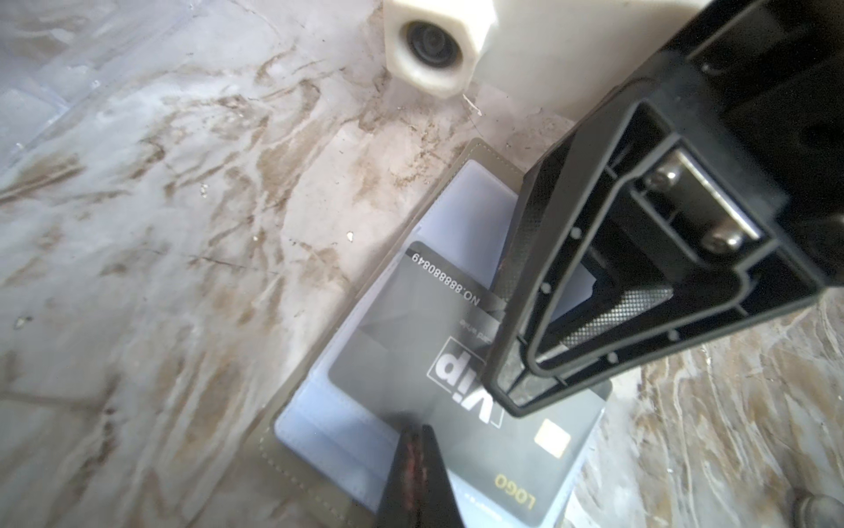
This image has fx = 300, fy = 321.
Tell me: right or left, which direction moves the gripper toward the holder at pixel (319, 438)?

Left.

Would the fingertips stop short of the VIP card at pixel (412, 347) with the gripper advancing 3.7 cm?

No.

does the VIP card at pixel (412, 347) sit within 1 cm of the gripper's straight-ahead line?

No.

